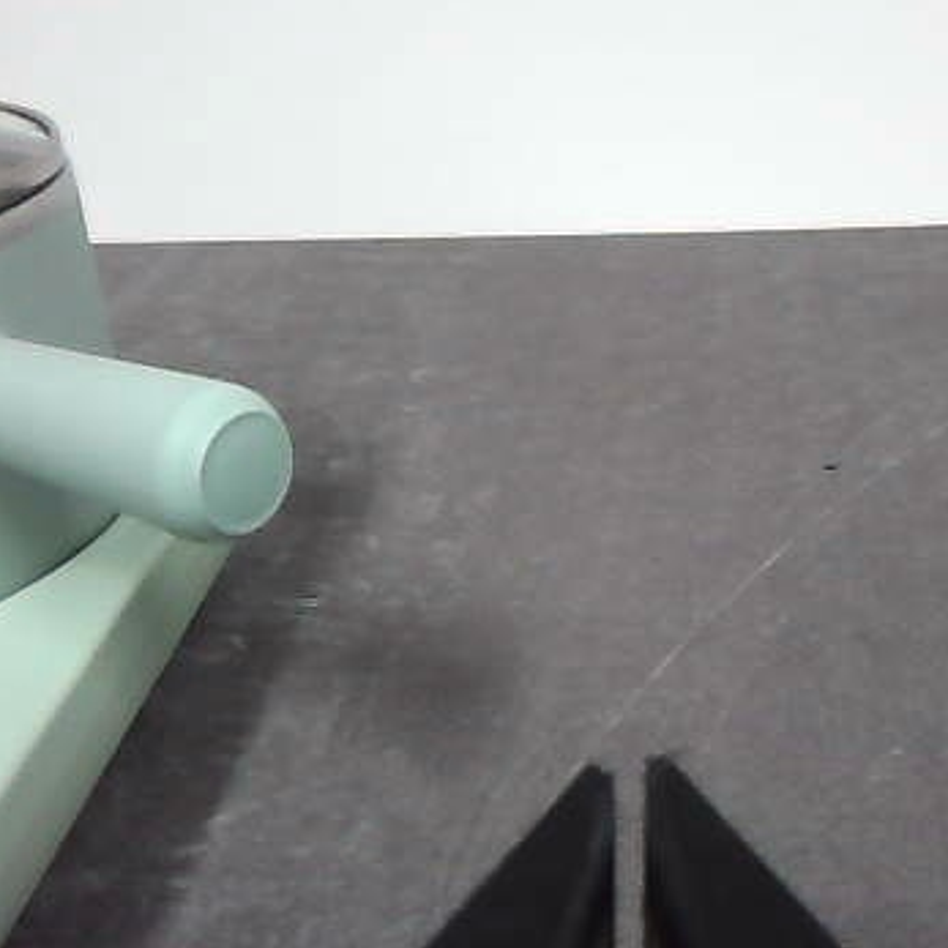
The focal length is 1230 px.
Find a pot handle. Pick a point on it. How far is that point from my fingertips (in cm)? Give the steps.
Where the fingertips would meet: pixel (632, 805), depth ≈ 12.3 cm
Pot handle: pixel (184, 452), depth ≈ 23.2 cm
Forward = object depth - fingertip depth = 23.2 - 12.3 = 10.9 cm
Right of the fingertips ≈ -8.3 cm
Down from the fingertips ≈ -4.1 cm
Total distance = sqrt(forward^2 + right^2 + down^2) = sqrt(10.9^2 + (-8.3)^2 + (-4.1)^2) = 14.3 cm
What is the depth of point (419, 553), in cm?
42.1
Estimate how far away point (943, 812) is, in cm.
30.9
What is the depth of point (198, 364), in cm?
56.9
